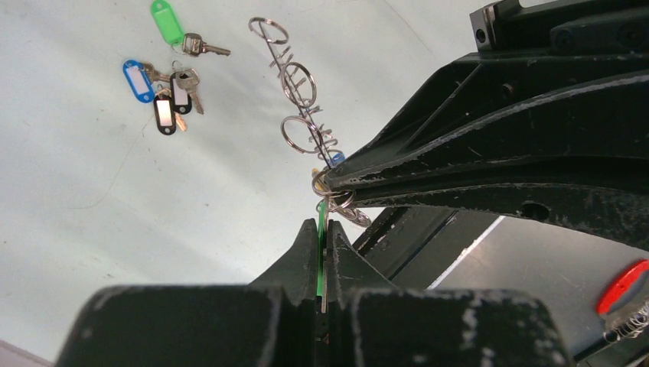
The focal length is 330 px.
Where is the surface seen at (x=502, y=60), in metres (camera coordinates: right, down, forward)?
(0.063, -0.044, 0.117)

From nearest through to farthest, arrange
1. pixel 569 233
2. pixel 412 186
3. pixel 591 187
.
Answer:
1. pixel 591 187
2. pixel 412 186
3. pixel 569 233

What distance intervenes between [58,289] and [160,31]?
0.372 metres

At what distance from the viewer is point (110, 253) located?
0.440 meters

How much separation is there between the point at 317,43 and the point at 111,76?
24.2 cm

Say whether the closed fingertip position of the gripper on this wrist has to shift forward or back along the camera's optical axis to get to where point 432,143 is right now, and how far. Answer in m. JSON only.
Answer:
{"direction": "back", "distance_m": 0.034}

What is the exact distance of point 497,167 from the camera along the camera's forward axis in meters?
0.110

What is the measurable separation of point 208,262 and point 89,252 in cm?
15.4

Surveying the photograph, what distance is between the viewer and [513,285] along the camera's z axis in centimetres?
53.2

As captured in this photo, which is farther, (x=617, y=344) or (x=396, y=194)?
(x=617, y=344)

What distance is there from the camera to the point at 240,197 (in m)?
0.438

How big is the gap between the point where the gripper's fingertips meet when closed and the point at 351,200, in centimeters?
1.8

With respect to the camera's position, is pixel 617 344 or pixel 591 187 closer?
pixel 591 187

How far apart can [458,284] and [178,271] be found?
1.383ft

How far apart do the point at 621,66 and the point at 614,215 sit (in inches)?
1.59

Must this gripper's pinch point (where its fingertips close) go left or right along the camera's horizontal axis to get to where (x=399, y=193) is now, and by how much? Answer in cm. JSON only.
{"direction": "right", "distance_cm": 3.1}

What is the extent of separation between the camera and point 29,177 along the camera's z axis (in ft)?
1.308

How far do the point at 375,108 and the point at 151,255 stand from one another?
360 mm

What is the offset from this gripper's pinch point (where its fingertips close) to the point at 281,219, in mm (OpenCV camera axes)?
(-61, 29, 305)

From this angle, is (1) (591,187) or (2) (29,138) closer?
(1) (591,187)

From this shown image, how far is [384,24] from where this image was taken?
0.395 meters

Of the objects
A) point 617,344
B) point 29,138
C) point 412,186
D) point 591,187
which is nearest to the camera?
point 591,187

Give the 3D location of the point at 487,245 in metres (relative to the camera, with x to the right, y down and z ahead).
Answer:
(0.246, 0.095, 0.503)

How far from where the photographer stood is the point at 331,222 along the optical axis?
134 mm

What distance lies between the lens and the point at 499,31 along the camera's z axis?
5.28 inches

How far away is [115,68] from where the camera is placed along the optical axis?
0.375 meters

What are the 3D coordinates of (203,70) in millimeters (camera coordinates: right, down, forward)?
(-146, -134, 387)
